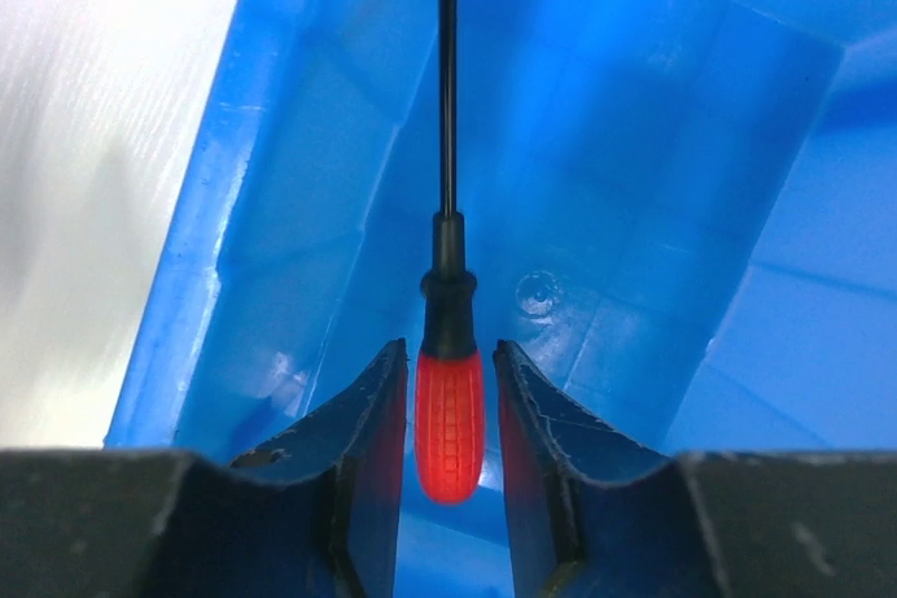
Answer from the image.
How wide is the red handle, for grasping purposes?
2 centimetres
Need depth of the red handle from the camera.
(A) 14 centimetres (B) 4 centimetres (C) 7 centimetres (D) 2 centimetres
A
